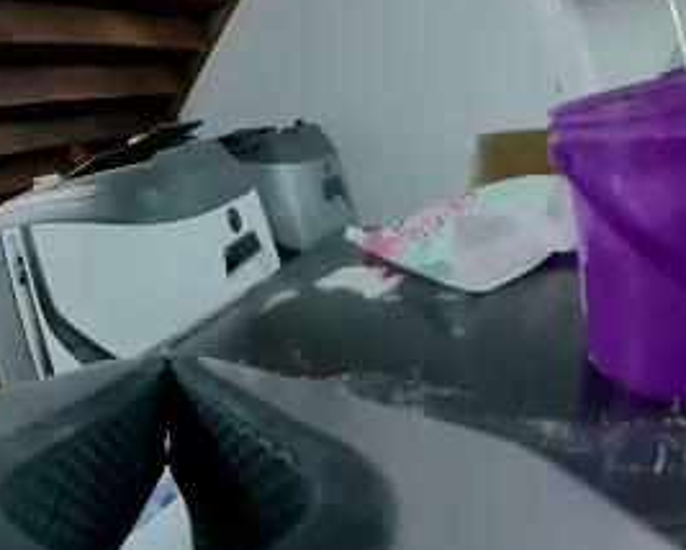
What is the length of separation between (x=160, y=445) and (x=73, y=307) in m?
0.61

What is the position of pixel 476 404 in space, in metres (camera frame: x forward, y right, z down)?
(0.274, 0.089, 0.084)

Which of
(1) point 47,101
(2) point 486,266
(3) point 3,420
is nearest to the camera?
(3) point 3,420

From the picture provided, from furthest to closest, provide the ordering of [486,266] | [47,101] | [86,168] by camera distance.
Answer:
[47,101]
[86,168]
[486,266]

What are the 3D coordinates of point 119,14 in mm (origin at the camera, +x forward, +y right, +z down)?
(1108, -813, -1018)

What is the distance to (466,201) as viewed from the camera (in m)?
0.44

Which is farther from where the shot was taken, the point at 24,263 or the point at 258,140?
the point at 258,140

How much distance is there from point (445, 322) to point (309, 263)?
28.0 centimetres

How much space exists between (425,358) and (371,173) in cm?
130.7

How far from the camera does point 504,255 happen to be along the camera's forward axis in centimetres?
42.0

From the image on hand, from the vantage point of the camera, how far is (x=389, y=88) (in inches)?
55.47

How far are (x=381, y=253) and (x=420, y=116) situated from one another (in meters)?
1.04

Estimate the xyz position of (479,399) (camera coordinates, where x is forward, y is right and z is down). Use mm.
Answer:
(278, 91, 82)

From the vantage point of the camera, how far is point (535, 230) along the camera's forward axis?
426 millimetres

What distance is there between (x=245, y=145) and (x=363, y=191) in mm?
571

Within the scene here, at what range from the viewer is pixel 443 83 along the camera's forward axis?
135.1cm

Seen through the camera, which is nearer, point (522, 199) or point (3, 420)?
point (3, 420)

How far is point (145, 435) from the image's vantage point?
92 mm

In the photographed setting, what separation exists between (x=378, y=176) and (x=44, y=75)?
55.44 inches

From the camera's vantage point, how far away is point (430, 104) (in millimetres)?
1392

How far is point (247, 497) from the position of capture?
0.279ft

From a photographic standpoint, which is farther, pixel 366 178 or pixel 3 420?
pixel 366 178

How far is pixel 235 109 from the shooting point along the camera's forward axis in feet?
5.42
